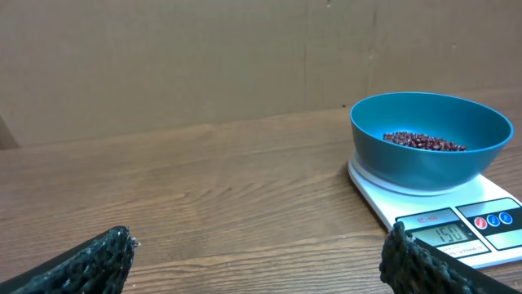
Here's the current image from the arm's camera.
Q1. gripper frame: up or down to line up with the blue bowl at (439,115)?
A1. down

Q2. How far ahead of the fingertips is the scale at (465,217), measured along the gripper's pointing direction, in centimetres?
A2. 15.2

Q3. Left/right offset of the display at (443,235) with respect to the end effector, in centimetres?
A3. 18.7 to the right

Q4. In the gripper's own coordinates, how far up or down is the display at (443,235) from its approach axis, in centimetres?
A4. 12.8 down

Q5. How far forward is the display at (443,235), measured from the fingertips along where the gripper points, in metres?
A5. 0.133

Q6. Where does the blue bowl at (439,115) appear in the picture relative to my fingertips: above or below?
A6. above

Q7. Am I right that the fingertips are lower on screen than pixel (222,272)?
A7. no

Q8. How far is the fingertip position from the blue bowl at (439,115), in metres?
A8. 0.383

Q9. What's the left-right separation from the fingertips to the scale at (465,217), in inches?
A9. 8.7 to the right

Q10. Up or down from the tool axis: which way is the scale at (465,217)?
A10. down

